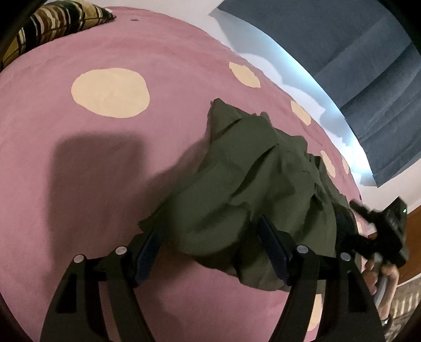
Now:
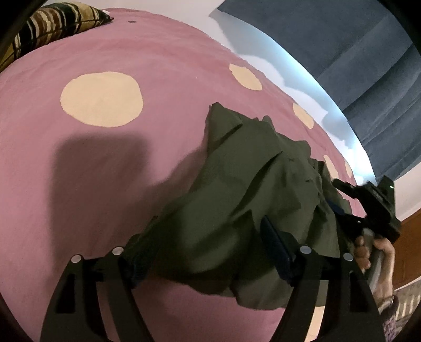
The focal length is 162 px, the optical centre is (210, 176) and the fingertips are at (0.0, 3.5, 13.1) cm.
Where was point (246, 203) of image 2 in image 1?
[244, 187]
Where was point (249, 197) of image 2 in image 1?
[249, 182]
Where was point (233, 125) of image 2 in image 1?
[233, 119]
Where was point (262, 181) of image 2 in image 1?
[259, 168]
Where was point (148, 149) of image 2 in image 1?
[153, 141]
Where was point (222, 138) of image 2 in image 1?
[223, 130]
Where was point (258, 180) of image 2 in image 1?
[256, 167]
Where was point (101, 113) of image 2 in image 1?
[112, 106]
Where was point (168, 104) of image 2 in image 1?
[172, 99]
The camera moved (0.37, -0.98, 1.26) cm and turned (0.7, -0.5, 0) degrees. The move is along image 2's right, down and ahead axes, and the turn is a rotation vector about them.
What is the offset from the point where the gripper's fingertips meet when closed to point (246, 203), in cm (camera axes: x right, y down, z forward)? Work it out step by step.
Match in image 1: (244, 187)
Lens distortion: small
Without the rotation = (244, 187) rotated by (-0.7, 0.5, 0) degrees = (246, 189)
Parallax in y = 189 - 203 = -14 px
Pixels from centre = 189 - 176 = 13 px
Depth = (focal length * move down - pixels from centre * move ahead) / parallax = (162 * (-0.98) - 13 * 1.26) / (-14) = (-158.76 - 16.38) / (-14) = -175.14 / (-14) = 12.5 cm
Right of the camera = (x - centre x) * depth / focal length = (246 - 210) * 12.5 / 162 = 2.8 cm
Down from the camera = (y - centre y) * depth / focal length = (203 - 176) * 12.5 / 162 = 2.1 cm
From the fingertips = (right, down, depth) - fingertips = (2.8, 2.1, 12.5) - (0.0, 3.5, 13.1) = (2.8, -1.4, -0.6) cm
Between the fingers? maybe
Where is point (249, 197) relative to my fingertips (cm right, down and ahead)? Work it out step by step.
Match in image 1: (249, 182)
Lens distortion: too large to triangulate
Depth by eye ≈ 13.1 cm
Right of the camera ≈ 3.3 cm
Down from the camera ≈ 1.8 cm
From the fingertips = (right, down, depth) - fingertips = (3.3, 1.8, 13.1) - (0.0, 3.5, 13.1) = (3.3, -1.7, 0.0) cm
Between the fingers? maybe
